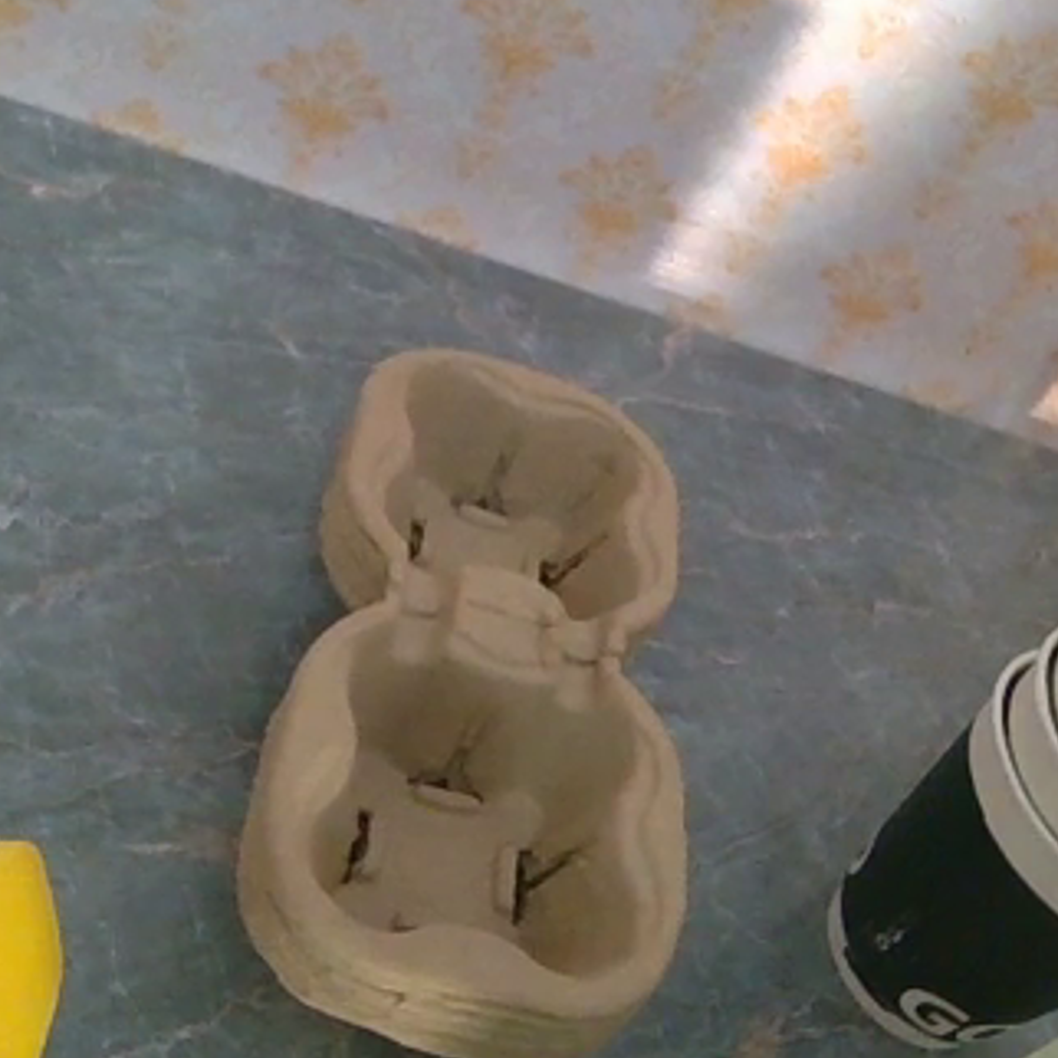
Find the distance between the brown cup carrier and the camera. Answer in a sentence.
I'd say 14 inches.

2.7 inches of clearance, enough for the brown cup carrier?
No.

